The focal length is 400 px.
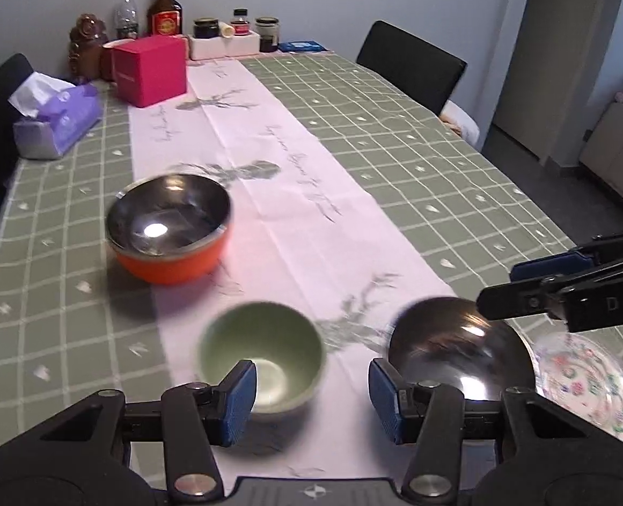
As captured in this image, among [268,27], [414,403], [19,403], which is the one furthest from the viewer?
[268,27]

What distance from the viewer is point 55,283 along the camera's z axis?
369mm

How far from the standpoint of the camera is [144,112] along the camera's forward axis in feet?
2.245

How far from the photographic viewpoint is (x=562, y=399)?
1.008 feet

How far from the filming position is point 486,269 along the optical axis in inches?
17.79

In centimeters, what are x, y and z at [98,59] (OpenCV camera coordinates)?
(-51.6, -47.8, 79.4)

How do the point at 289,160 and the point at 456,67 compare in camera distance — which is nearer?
the point at 289,160

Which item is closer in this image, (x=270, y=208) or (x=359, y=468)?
(x=359, y=468)

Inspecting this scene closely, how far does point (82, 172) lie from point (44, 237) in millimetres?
146

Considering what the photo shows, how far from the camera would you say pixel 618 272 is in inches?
5.73

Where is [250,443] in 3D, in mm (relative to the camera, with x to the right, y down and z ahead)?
(-47, 144, 278)

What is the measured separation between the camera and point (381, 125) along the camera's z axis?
2.340ft

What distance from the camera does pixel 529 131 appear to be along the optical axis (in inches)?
97.18

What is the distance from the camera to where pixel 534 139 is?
2.448 metres

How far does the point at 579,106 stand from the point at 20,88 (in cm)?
274.4

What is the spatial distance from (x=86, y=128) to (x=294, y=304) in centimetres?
52.4

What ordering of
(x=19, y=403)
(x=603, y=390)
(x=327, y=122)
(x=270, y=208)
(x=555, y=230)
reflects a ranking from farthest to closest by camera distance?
(x=327, y=122)
(x=555, y=230)
(x=270, y=208)
(x=603, y=390)
(x=19, y=403)

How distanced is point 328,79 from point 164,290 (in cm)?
69.9

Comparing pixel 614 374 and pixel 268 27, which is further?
pixel 268 27

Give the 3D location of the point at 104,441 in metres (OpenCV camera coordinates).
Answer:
(-0.042, 0.038, 0.067)

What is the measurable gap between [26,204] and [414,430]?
0.577 meters

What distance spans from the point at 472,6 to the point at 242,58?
3.072 ft

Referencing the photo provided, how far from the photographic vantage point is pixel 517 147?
8.418 ft
